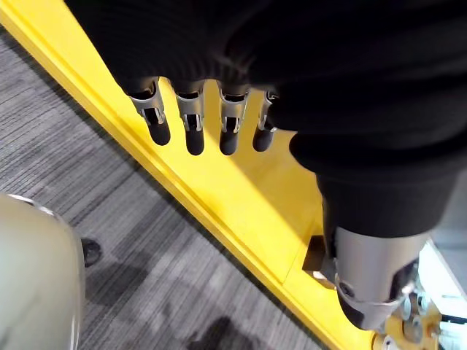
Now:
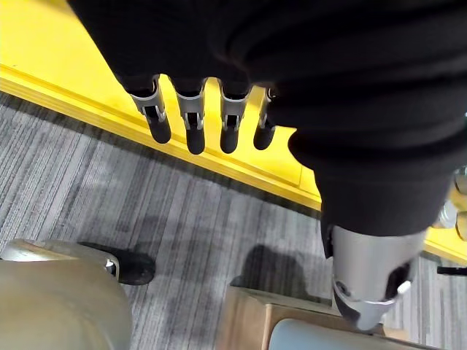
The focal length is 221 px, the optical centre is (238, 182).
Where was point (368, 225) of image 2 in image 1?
on the gripper
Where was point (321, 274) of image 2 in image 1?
out of view
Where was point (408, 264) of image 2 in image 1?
on the gripper
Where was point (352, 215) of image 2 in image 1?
on the gripper
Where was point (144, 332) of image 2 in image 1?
out of view
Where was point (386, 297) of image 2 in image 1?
on the gripper
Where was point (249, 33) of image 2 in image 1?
on the gripper
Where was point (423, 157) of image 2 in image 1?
on the gripper
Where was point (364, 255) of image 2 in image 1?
on the gripper
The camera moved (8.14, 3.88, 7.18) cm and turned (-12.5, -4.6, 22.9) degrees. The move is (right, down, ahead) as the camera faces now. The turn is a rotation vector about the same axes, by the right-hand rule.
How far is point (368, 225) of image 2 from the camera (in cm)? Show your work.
In image 1: it moves with the camera, so can't triangulate
Estimated depth ≈ 7.0 cm
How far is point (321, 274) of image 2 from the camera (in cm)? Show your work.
In image 1: out of view, so can't triangulate
Estimated depth ≈ 67.1 cm
